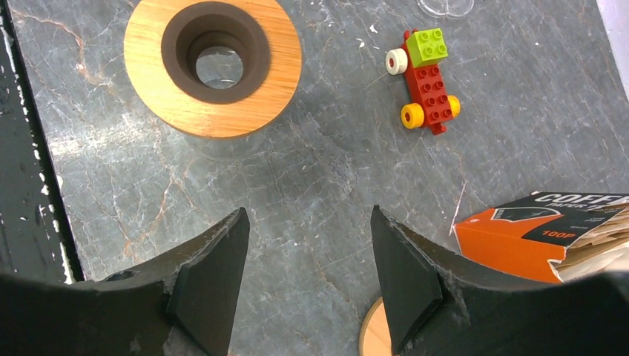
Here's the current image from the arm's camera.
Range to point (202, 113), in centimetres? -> I'd say 18 centimetres.
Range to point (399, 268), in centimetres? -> I'd say 10 centimetres.
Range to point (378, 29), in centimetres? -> I'd say 37 centimetres.
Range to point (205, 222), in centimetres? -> I'd say 31 centimetres.
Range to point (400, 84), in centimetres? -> I'd say 37 centimetres.
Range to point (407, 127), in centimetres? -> I'd say 36 centimetres.
